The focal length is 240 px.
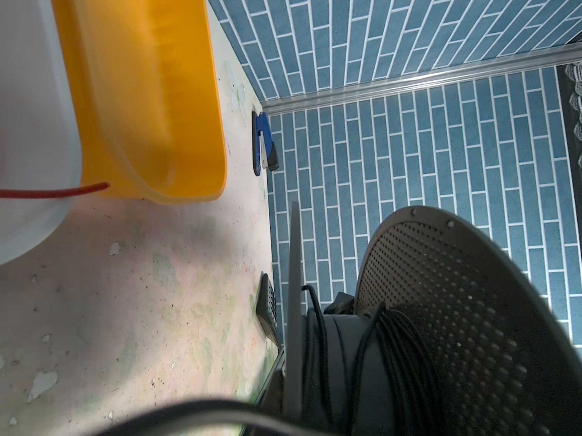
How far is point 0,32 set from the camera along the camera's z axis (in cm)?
11.3

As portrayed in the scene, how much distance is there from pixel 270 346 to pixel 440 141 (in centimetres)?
73.4

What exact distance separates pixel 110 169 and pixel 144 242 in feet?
0.361

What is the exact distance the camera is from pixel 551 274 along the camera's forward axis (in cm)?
65.8

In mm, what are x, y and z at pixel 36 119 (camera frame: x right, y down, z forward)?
(-116, -42, 115)

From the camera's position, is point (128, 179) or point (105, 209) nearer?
point (128, 179)

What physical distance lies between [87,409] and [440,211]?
25.6 cm

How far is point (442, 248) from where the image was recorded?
103 mm

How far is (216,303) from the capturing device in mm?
368

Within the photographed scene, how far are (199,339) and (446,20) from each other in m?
0.779

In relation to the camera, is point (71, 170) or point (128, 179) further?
point (128, 179)

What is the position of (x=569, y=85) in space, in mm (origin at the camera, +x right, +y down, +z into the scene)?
(753, -334, 703)

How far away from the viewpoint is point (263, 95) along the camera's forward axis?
79.6cm

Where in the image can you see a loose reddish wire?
(44, 193)

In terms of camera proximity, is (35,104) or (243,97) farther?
(243,97)

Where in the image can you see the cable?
(399, 358)

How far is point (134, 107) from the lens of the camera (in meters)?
0.244

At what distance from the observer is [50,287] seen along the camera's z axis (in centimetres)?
15.5

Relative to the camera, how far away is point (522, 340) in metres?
0.066
